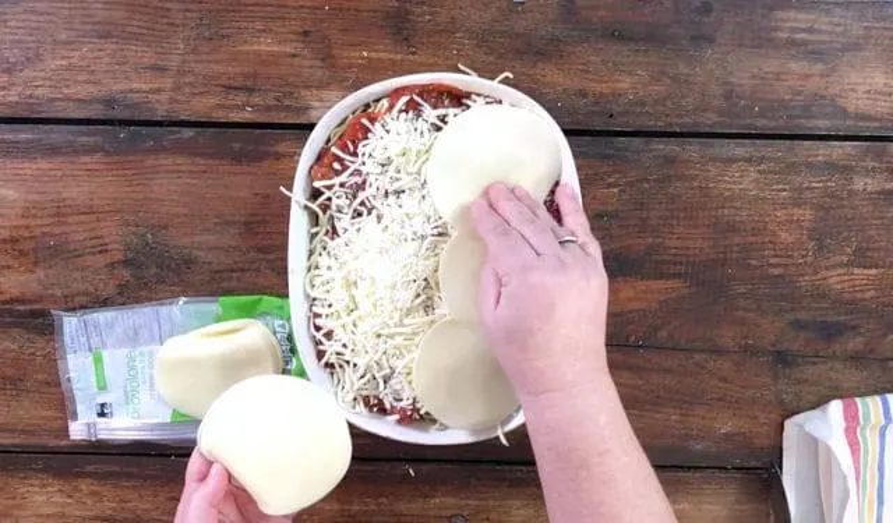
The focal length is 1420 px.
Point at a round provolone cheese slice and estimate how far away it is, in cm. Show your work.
Position in the image: (278, 441)
Opposite edges: (211, 406), (343, 474)
Apparent size = √((343 - 211)² + (474 - 406)²) = 148 px
Physical size ≈ 11.2 cm
Depth = focal length × physical size / apparent size = 1420 × 11.2 / 148 = 107.5 cm
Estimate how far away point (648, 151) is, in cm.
120.1
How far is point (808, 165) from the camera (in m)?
1.205
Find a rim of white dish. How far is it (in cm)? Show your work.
Position in the image: (304, 237)
Opposite edges: (366, 430), (413, 76)
Apparent size = √((413 - 366)² + (430 - 76)²) = 357 px
Physical size ≈ 28.1 cm
Depth = focal length × physical size / apparent size = 1420 × 28.1 / 357 = 111.8 cm
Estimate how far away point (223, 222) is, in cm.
119.9
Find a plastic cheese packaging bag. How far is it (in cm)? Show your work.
Position in the image: (129, 363)
Opposite edges: (64, 393), (288, 307)
Apparent size = √((288 - 64)² + (393 - 307)²) = 240 px
Physical size ≈ 20.3 cm
Depth = focal length × physical size / apparent size = 1420 × 20.3 / 240 = 120.1 cm
